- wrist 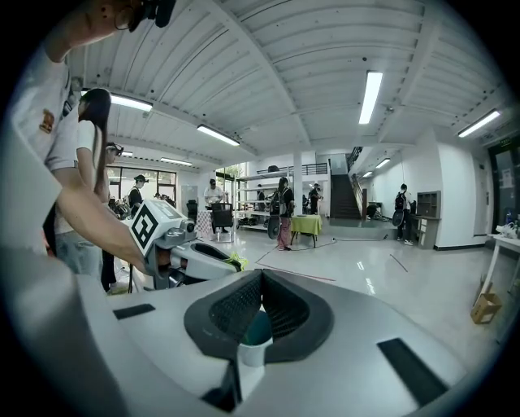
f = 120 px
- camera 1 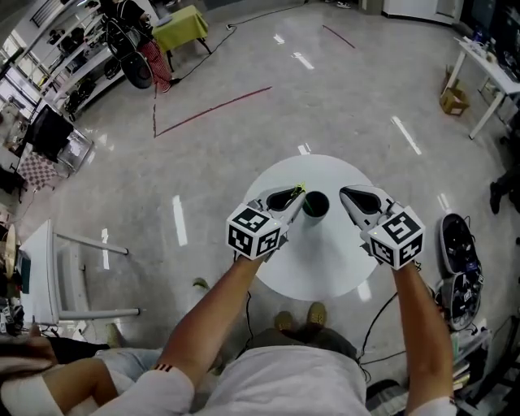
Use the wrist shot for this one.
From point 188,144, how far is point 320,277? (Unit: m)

4.87

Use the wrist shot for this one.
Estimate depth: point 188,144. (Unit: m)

3.40

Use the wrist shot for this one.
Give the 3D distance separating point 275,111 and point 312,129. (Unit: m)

1.20

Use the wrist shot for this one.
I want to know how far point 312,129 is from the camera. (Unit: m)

2.77

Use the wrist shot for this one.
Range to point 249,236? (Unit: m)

3.62

